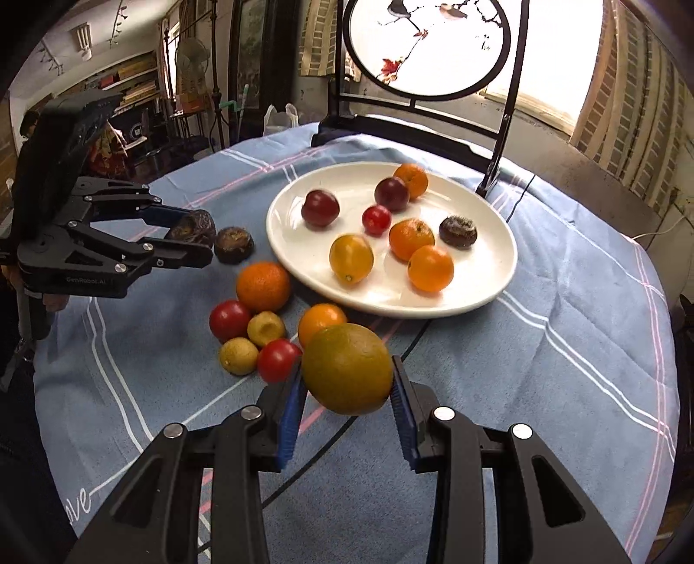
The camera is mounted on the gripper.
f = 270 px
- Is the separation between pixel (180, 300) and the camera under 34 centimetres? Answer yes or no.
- Yes.
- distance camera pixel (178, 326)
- 19.1 centimetres.
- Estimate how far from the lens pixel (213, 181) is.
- 36.2 centimetres.
